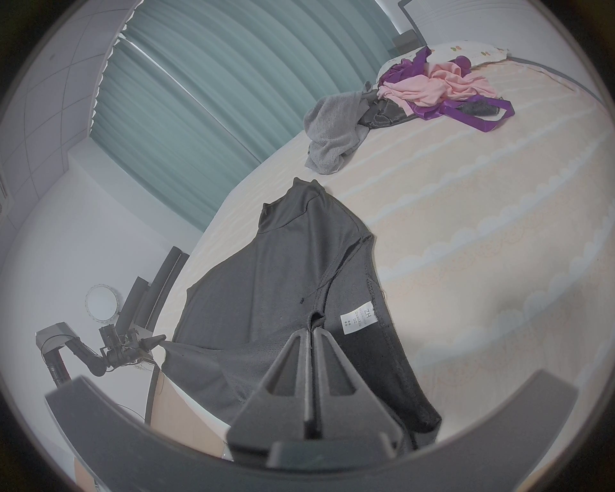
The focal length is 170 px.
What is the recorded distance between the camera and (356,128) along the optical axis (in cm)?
34.2

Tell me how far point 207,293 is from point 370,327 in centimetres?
41.1

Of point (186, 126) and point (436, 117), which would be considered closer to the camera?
point (436, 117)

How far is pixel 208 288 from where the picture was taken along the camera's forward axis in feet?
1.292

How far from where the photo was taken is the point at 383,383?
91 mm

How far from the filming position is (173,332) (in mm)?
445

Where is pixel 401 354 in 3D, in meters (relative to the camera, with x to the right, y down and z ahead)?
(0.069, 0.079, 0.098)

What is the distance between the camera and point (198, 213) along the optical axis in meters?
2.272

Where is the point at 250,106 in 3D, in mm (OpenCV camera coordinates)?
(-507, -1264, 1182)

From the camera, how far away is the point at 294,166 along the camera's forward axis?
0.539 meters

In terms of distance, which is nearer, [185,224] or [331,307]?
[331,307]

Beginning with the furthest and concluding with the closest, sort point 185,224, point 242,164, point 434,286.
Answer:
point 185,224, point 242,164, point 434,286

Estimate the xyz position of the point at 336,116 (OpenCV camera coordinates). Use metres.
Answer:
(0.065, -0.285, 0.306)

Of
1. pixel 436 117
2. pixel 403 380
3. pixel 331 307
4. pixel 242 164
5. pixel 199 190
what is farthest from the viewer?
pixel 199 190

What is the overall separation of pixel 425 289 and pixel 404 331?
37 millimetres

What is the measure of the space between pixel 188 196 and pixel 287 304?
260.2cm

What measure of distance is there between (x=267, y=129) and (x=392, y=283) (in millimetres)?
1717

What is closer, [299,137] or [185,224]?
[299,137]

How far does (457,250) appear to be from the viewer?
0.365 ft

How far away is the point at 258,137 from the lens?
140.9 cm

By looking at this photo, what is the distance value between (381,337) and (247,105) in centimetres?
181.5

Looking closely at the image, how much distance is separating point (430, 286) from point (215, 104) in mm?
1974

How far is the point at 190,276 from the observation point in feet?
2.145
